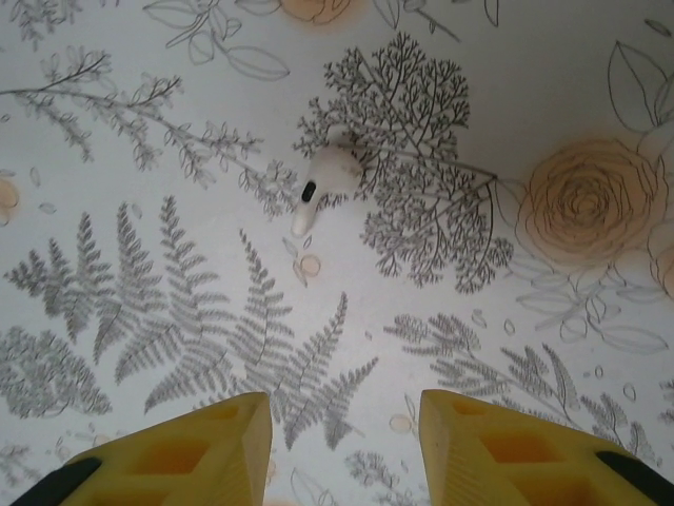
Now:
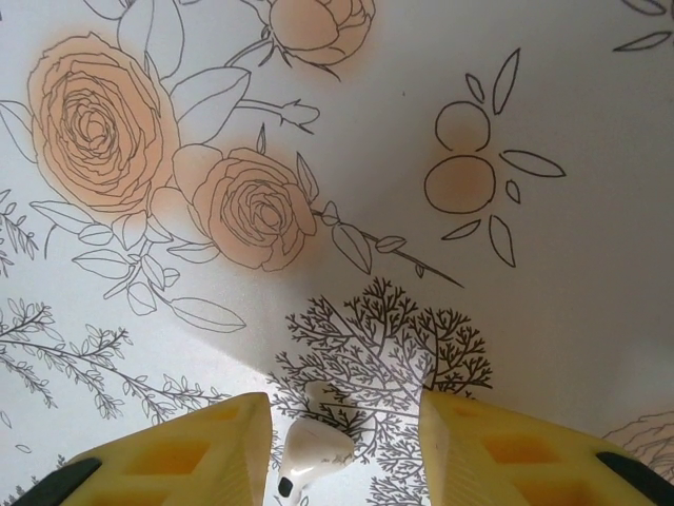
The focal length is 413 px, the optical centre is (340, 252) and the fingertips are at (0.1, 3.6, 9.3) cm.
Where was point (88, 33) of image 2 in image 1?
out of view
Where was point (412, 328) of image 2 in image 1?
[419, 75]
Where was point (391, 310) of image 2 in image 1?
[406, 60]
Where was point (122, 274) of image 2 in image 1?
[188, 24]
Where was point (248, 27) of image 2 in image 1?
out of view
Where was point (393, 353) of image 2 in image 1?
[401, 98]
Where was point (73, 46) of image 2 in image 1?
out of view
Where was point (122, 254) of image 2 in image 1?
[192, 5]
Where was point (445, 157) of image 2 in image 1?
out of view
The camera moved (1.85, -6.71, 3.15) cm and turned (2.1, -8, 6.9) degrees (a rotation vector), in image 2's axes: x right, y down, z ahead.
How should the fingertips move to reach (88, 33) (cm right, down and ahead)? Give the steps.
Same point in image 1: out of view, so can't triangulate
Estimated depth ~ 8.6 cm
Right of the camera = (x - centre x) * depth / focal length = (88 - 340) * 8.6 / 413 = -5.2 cm
Down from the camera = (y - centre y) * depth / focal length = (33 - 252) * 8.6 / 413 = -4.6 cm
Offset = (right, down, depth) - fingertips = (-5.2, -4.6, 8.6) - (0.1, 3.6, 9.3) = (-5.3, -8.2, -0.7) cm
Would the fingertips close on that exact spot? no
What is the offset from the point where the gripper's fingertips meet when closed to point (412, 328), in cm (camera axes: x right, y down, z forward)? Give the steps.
Same point in image 1: (419, 75)
Lens distortion: small
With the camera's turn undone = (419, 75) rotated by (-2.1, 8, -6.9) degrees = (457, 75)
Shift in y = 75 - 328 = -253 px
Pixels from centre = 75 - 252 = -177 px
Depth = (focal length * move down - pixels from centre * move ahead) / shift = (413 * (-6.71) - (-177) * 3.15) / (-253) = (-2771.23 - (-557.55)) / (-253) = -2213.68 / (-253) = 8.7 cm
Right of the camera = (x - centre x) * depth / focal length = (412 - 340) * 8.7 / 413 = 1.5 cm
Down from the camera = (y - centre y) * depth / focal length = (328 - 252) * 8.7 / 413 = 1.6 cm
Offset = (right, down, depth) - fingertips = (1.5, 1.6, 8.7) - (0.1, 3.6, 9.3) = (1.4, -2.0, -0.6) cm
Would the fingertips close on that exact spot? no
